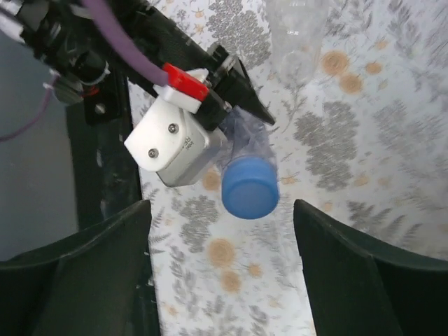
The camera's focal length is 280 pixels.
the blue cap seen at [251, 188] from gripper fingertips = 1.9 cm.
